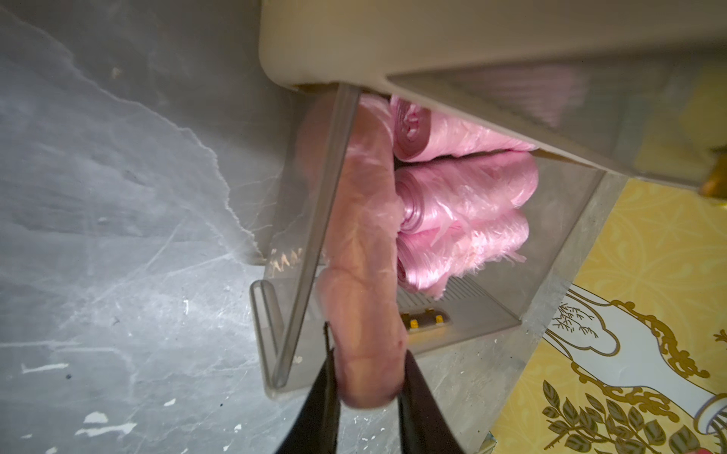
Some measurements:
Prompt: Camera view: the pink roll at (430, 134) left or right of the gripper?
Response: Right, no doubt.

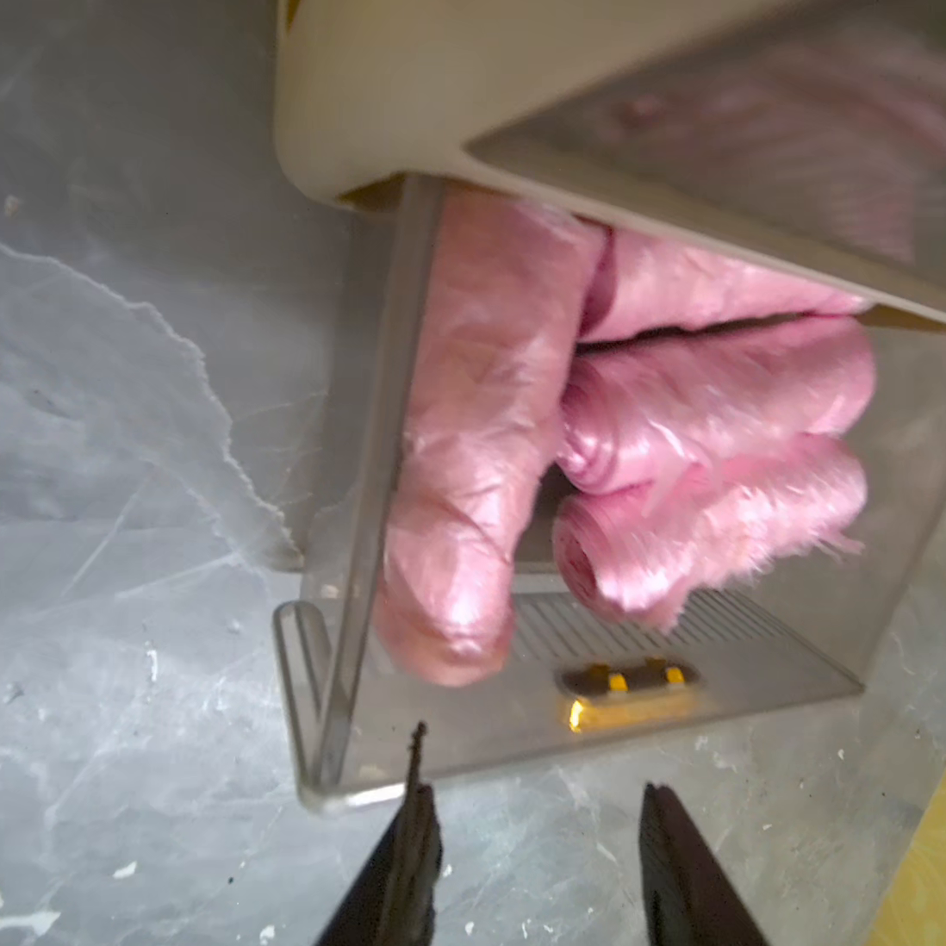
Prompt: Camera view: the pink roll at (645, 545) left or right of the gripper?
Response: Right, no doubt.

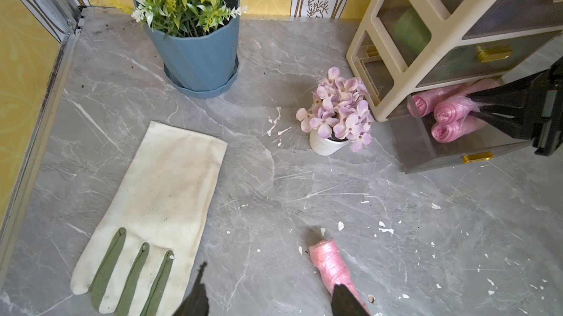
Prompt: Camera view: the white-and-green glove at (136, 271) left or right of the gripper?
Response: Left, no doubt.

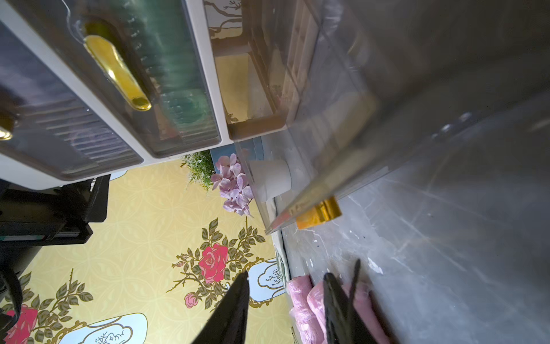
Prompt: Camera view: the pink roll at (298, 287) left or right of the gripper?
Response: Right, no doubt.

